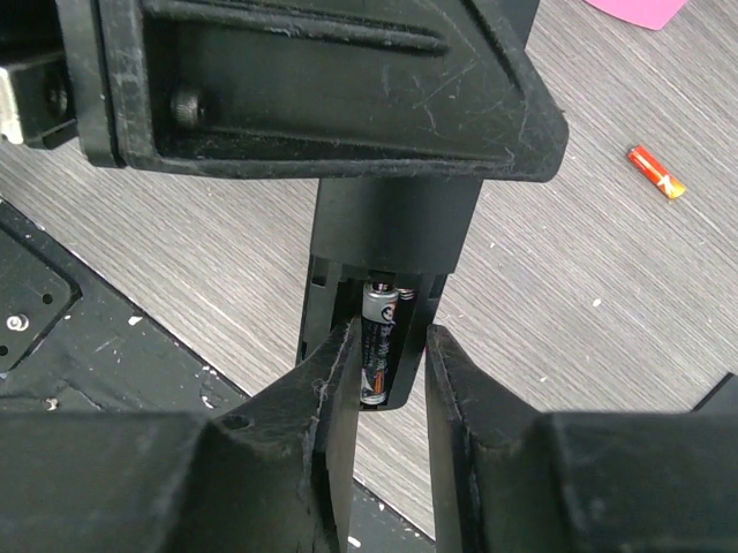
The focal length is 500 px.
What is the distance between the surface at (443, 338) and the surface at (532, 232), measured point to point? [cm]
21.4 cm
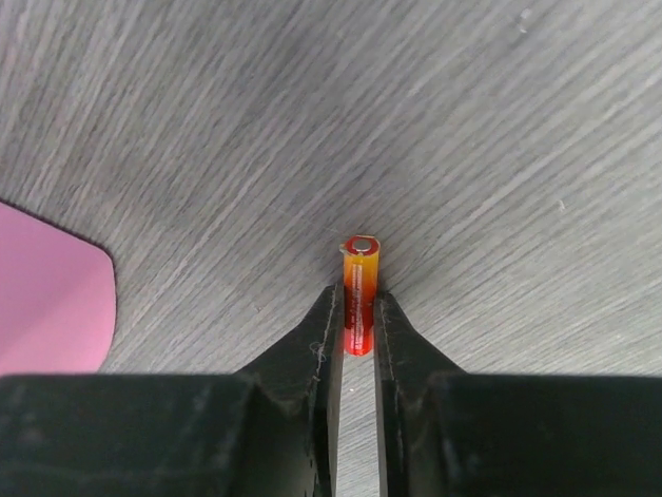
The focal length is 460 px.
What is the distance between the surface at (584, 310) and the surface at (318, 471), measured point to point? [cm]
10.1 cm
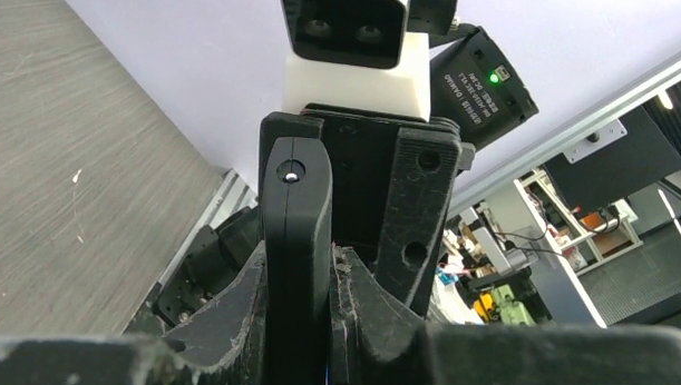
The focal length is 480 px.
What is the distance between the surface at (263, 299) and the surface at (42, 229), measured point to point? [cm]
46.8 cm
